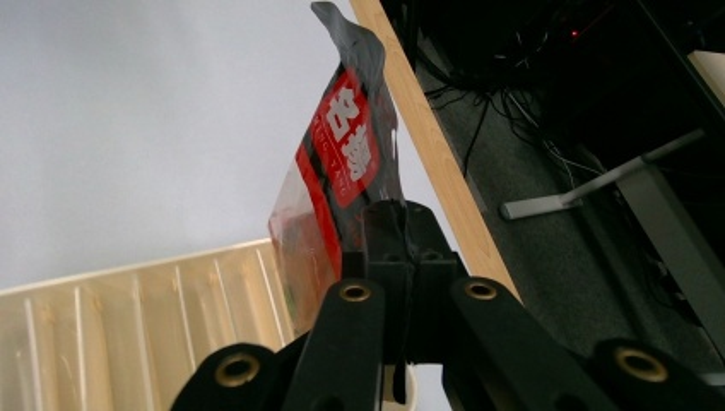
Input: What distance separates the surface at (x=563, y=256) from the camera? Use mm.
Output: Around 1535 mm.
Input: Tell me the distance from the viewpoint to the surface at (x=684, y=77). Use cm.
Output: The camera is 78.7 cm from the surface at (x=684, y=77).
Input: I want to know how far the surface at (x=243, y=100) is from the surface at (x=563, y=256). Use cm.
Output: Best guess: 153.5 cm.
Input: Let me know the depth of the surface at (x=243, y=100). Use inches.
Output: Somewhere near 14.8 in.
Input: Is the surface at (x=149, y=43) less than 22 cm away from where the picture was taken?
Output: no
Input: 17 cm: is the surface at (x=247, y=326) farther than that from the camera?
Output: yes
